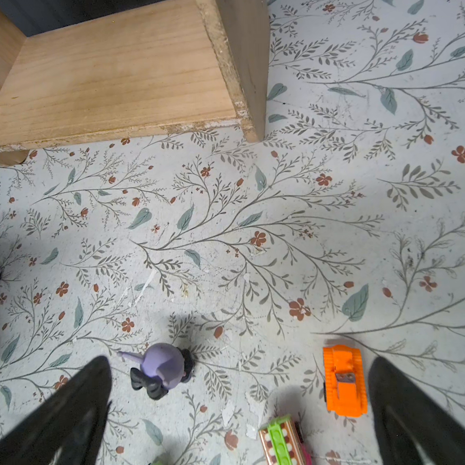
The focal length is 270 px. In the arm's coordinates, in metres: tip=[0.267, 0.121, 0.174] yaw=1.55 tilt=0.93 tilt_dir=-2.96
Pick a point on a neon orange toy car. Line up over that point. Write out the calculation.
Neon orange toy car: pixel (344, 391)
Going straight down, the gripper lands at: (288, 358)
Error right in the picture ≈ 0.041 m
Error up in the picture ≈ -0.019 m
Picture right, in the arm's axes = (cos(yaw), sin(yaw)) = (cos(1.55), sin(1.55)) = (0.021, 1.000)
Picture up, in the arm's axes = (-sin(yaw), cos(yaw)) = (-1.000, 0.021)
Move = error right × picture right + error up × picture up = 0.041 × (0.021, 1.000) + (-0.019) × (-1.000, 0.021) = (0.020, 0.041) m
Target = tip + move = (0.267, 0.121) + (0.020, 0.041) = (0.287, 0.162) m
Length of the move = √(0.020² + 0.041²) = 0.046 m
Lined up to begin with (within 0.02 m)? 0.046 ≥ 0.02, so no
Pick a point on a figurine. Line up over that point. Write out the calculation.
Figurine: pixel (166, 364)
Going straight down, the gripper lands at: (288, 358)
Error right in the picture ≈ -0.092 m
Error up in the picture ≈ -0.003 m
Picture right, in the arm's axes = (cos(yaw), sin(yaw)) = (cos(1.55), sin(1.55)) = (0.021, 1.000)
Picture up, in the arm's axes = (-sin(yaw), cos(yaw)) = (-1.000, 0.021)
Move = error right × picture right + error up × picture up = -0.092 × (0.021, 1.000) + (-0.003) × (-1.000, 0.021) = (0.001, -0.092) m
Target = tip + move = (0.267, 0.121) + (0.001, -0.092) = (0.268, 0.029) m
Length of the move = √(0.001² + (-0.092)²) = 0.092 m
Lined up to begin with (within 0.02 m)? 0.092 ≥ 0.02, so no
